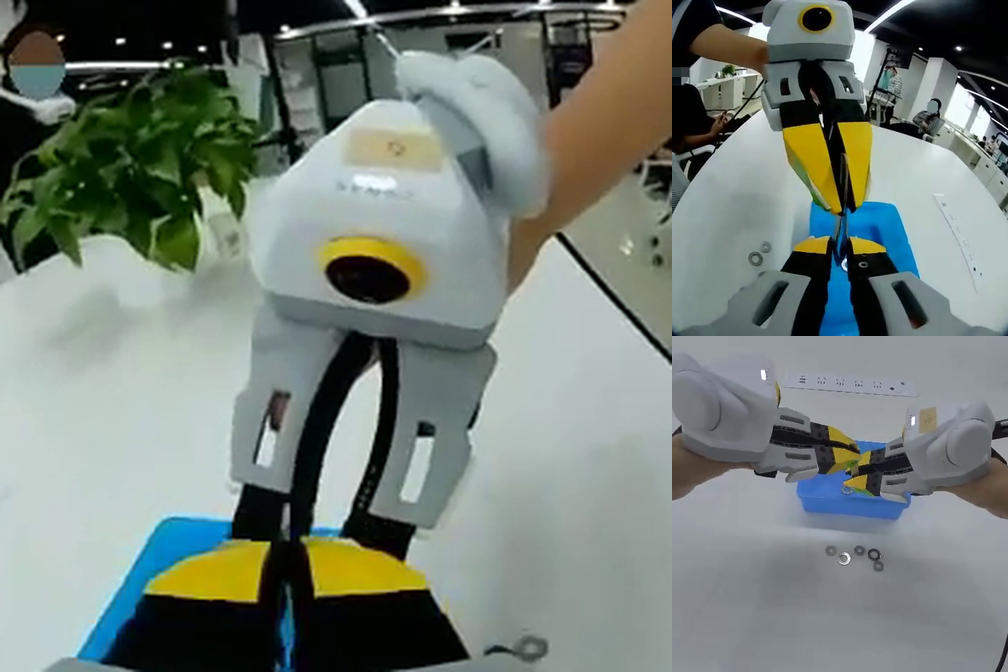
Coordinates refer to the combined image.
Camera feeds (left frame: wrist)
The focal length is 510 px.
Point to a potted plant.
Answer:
(133,175)

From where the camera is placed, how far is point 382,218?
118 mm

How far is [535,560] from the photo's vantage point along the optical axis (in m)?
0.25

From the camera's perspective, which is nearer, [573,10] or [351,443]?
[351,443]

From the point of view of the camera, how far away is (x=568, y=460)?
0.32m

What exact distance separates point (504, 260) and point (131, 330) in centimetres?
58.9

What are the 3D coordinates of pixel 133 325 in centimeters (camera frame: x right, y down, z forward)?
(-27.5, -1.3, 65.9)

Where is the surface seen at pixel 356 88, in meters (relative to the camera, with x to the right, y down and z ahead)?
(0.274, -2.696, 5.122)

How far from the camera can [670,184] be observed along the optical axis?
2.20 metres

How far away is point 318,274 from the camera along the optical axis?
0.14 metres

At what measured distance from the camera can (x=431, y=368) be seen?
16.5 centimetres

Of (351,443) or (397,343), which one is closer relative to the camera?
(397,343)

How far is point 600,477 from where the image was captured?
0.30 meters

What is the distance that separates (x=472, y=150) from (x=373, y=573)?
10.5cm

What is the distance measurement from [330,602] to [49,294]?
97.7cm

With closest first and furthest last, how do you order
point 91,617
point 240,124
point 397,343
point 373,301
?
point 373,301 → point 397,343 → point 91,617 → point 240,124

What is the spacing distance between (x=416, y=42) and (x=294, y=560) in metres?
5.99

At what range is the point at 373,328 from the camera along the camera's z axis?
0.533 feet
